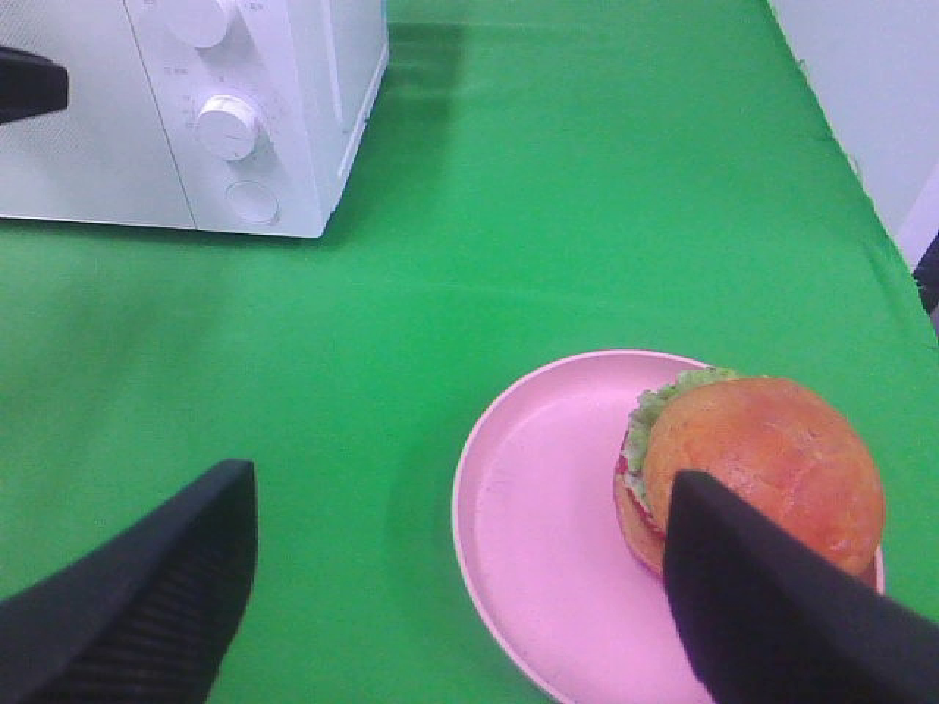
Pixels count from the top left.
How much distance separates the camera from the round pink plate at (543, 514)? Tell me briefly. -> The camera is 386 millimeters from the round pink plate at (543, 514).
Tell me the along-axis distance from the gripper's tips to the burger at (756, 467). Tell me briefly. -> About 146 millimeters.
distance left right from fingers to the round pink plate at (543, 514)? Tell me briefly. -> It comes to 43 millimeters to the right.
Relative to the TCP, is the burger at (756, 467) off to the right? -> Yes.
